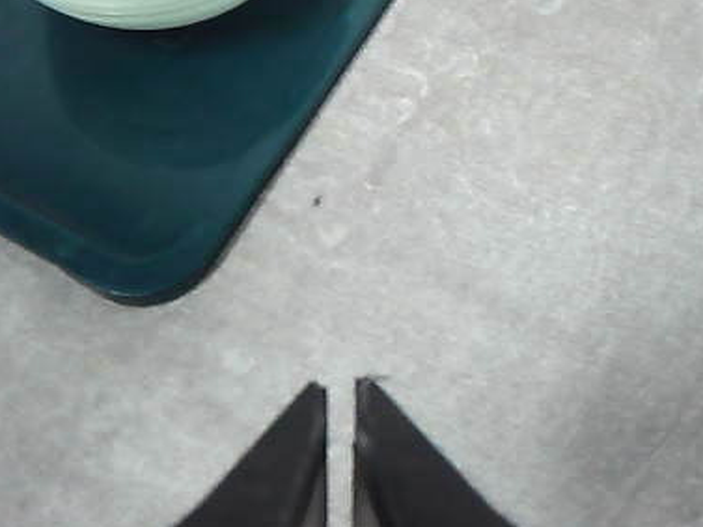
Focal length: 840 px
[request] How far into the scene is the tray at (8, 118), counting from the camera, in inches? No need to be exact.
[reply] About 11 inches
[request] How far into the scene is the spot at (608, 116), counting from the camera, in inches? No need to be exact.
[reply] About 11 inches
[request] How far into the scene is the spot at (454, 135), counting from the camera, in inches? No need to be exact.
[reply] About 11 inches
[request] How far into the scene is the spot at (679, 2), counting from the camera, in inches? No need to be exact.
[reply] About 12 inches
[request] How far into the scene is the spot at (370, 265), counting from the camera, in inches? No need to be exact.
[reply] About 11 inches
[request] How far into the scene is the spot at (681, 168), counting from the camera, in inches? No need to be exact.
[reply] About 11 inches
